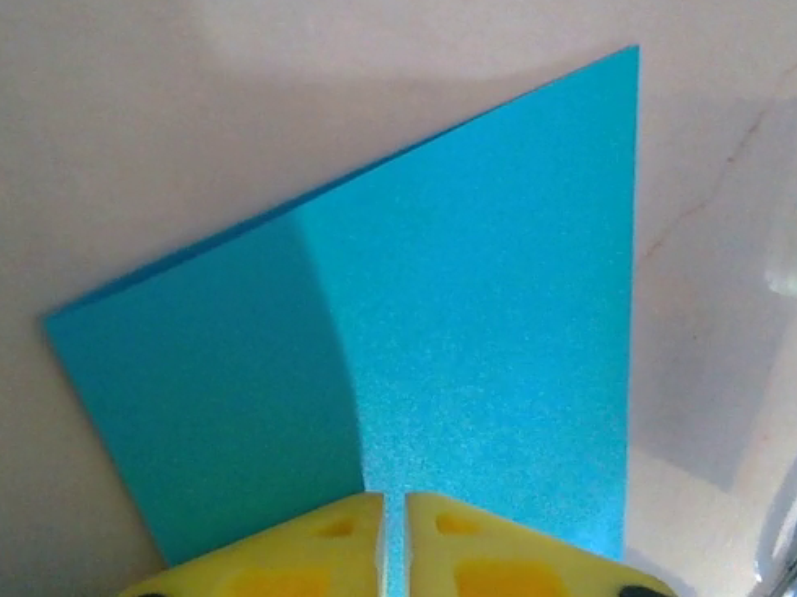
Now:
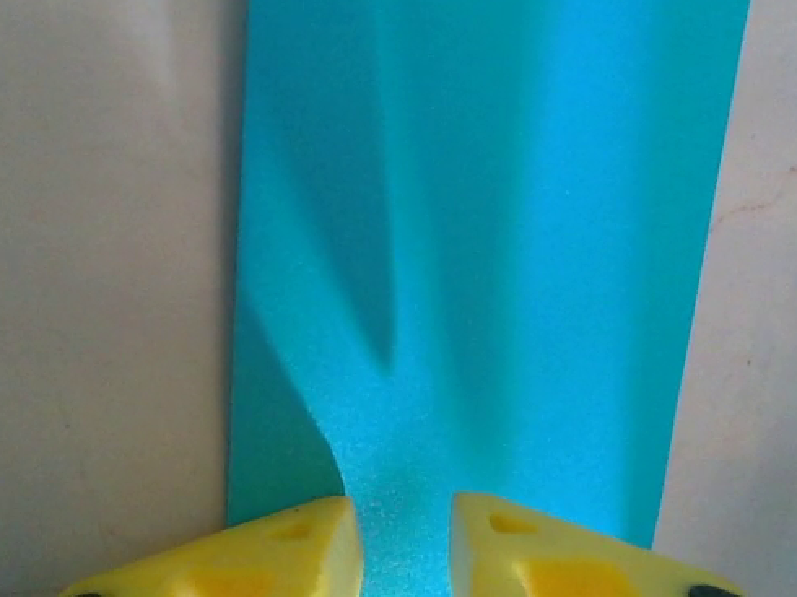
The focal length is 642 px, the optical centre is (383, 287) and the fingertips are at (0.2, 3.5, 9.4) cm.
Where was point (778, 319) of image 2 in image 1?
[718, 290]
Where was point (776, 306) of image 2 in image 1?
[716, 279]
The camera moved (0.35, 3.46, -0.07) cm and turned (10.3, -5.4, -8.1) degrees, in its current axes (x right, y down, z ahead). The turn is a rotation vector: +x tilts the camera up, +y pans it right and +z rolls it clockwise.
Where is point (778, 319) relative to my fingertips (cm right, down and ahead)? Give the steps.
In image 1: (718, 290)
Lens distortion: small
Corrected for the turn = (718, 290) rotated by (-10.3, 5.4, 8.1) degrees = (796, 466)
Shift in y = 466 - 319 = 147 px
Pixels from centre = 466 - 287 = 179 px
Depth = (focal length · move down - pixels from centre · move ahead) / shift = (642 · 3.46 - 179 · (-0.07)) / 147 = (2221.32 - (-12.53)) / 147 = 2233.85 / 147 = 15.2 cm
Right of the camera ≈ 9.5 cm
Down from the camera ≈ 0.8 cm
From the fingertips = (right, down, depth) - fingertips = (9.5, 0.8, 15.2) - (0.2, 3.5, 9.4) = (9.3, -2.7, 5.8) cm
Between the fingers? no
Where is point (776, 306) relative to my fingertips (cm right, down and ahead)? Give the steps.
In image 1: (716, 279)
Lens distortion: small
Corrected for the turn = (716, 279) rotated by (-10.3, 5.4, 8.1) degrees = (794, 454)
Shift in y = 454 - 306 = 148 px
Pixels from centre = 454 - 287 = 167 px
Depth = (focal length · move down - pixels from centre · move ahead) / shift = (642 · 3.46 - 167 · (-0.07)) / 148 = (2221.32 - (-11.69)) / 148 = 2233.01 / 148 = 15.1 cm
Right of the camera ≈ 9.4 cm
Down from the camera ≈ 0.5 cm
From the fingertips = (right, down, depth) - fingertips = (9.4, 0.5, 15.1) - (0.2, 3.5, 9.4) = (9.2, -3.0, 5.7) cm
Between the fingers? no
